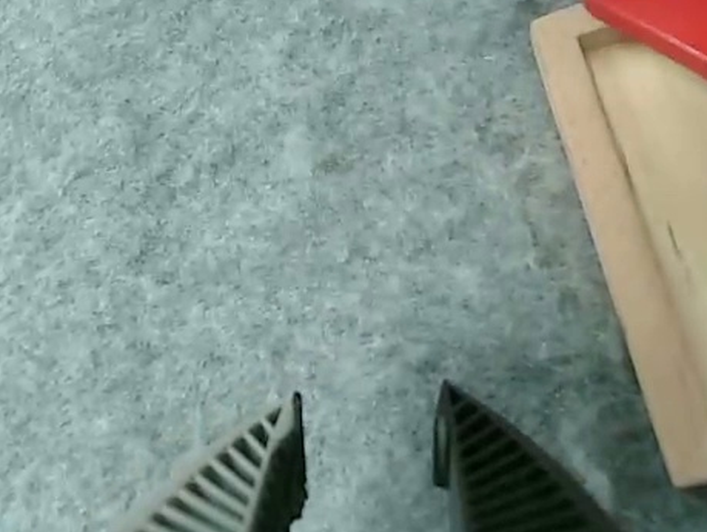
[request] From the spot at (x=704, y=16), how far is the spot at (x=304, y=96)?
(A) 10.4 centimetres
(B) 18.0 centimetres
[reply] A
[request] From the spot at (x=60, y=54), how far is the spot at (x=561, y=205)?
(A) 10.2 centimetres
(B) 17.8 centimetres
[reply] B
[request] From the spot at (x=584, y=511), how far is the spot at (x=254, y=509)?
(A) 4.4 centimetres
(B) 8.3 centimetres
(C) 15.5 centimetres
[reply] A
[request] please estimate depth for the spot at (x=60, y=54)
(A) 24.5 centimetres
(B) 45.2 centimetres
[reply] A
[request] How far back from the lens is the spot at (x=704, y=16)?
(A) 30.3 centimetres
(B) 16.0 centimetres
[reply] B
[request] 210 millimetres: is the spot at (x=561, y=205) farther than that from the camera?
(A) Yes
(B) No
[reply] B
